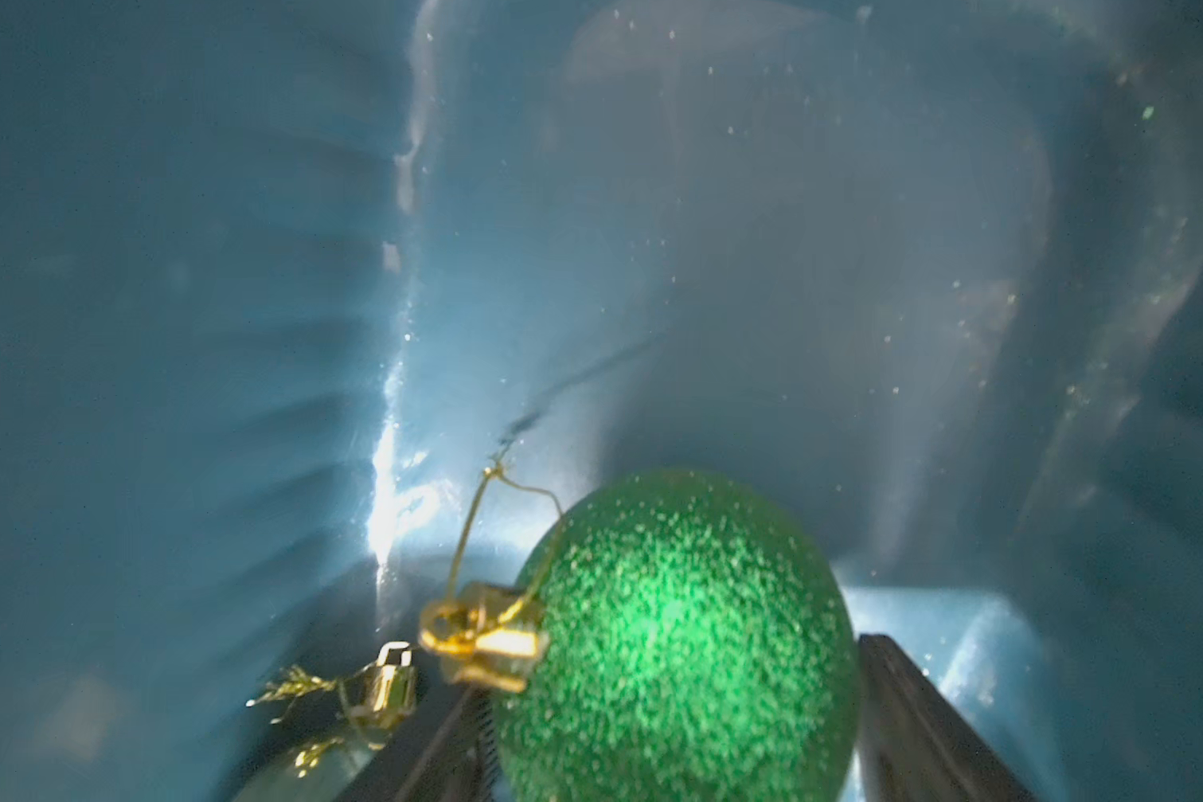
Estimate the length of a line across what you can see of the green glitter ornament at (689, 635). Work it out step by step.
Physical size ≈ 4.5 cm
Opposite edges: (548, 635), (852, 635)
Size in the image = 852 - 548 = 304 px
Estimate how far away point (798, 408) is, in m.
0.107
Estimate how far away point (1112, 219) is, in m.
0.091
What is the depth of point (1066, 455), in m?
0.099
